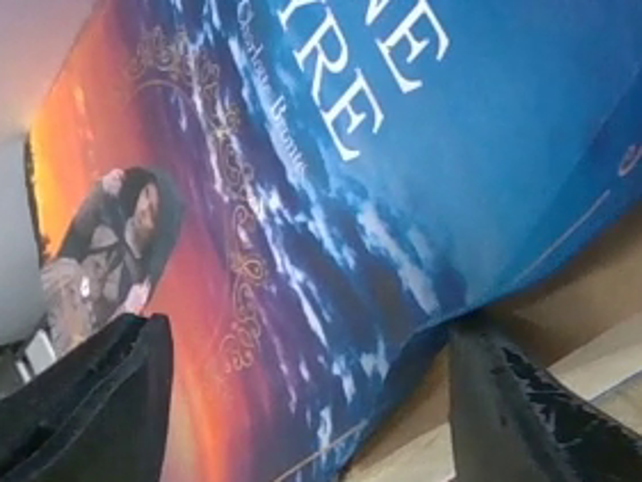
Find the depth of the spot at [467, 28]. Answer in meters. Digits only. 0.137
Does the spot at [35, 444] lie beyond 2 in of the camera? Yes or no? Yes
